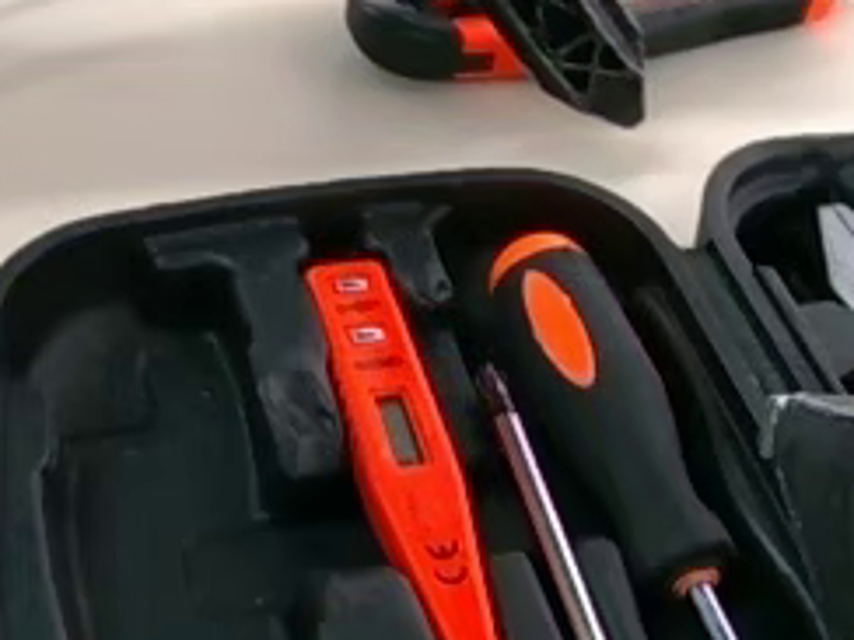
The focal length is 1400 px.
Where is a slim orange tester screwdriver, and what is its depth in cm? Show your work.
Pixel: (397, 435)
Opposite edges: (385, 549), (472, 522)
Apparent span = √((472 - 385)² + (549 - 522)²) = 91 px
Physical span ≈ 1.6 cm
Distance from the camera = focal length · physical span / apparent span = 1400 · 1.6 / 91 = 24.6 cm
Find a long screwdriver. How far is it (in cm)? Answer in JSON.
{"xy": [575, 361], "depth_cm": 25.9}
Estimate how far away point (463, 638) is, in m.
0.22
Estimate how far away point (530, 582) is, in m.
0.23
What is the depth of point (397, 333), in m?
0.26
